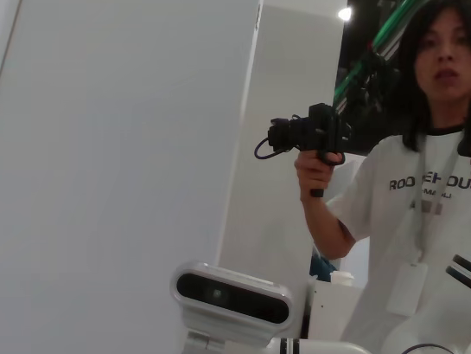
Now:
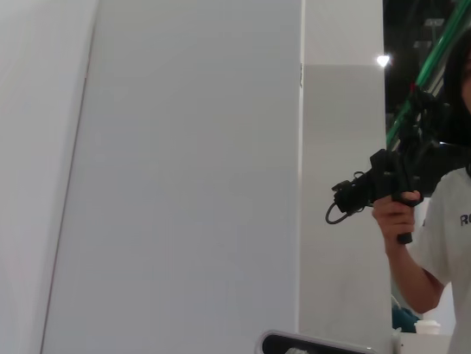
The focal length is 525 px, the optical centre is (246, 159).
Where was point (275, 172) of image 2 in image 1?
[216, 114]
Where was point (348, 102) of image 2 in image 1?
[303, 51]
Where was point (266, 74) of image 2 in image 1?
[222, 9]
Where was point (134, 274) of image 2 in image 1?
[56, 198]
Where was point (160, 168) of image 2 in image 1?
[96, 92]
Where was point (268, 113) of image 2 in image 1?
[218, 52]
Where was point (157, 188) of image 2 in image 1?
[91, 112]
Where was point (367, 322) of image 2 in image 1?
[287, 267]
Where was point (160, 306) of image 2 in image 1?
[79, 234]
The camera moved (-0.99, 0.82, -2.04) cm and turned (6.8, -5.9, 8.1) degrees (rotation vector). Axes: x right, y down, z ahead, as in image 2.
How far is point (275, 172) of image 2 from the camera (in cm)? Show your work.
Same point in image 1: (216, 114)
Lens distortion: small
Corrected for the turn = (216, 114) rotated by (-6.8, 5.9, -8.1) degrees = (268, 177)
Disparity in x = 268 - 275 = -7 px, too small to triangulate
Estimated depth ≈ 86.2 cm
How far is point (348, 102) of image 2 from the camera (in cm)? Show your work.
Same point in image 1: (303, 51)
Lens distortion: small
Corrected for the turn = (303, 51) rotated by (-6.8, 5.9, -8.1) degrees = (345, 103)
Disparity in x = 345 - 348 = -3 px, too small to triangulate
Estimated depth ≈ 202.4 cm
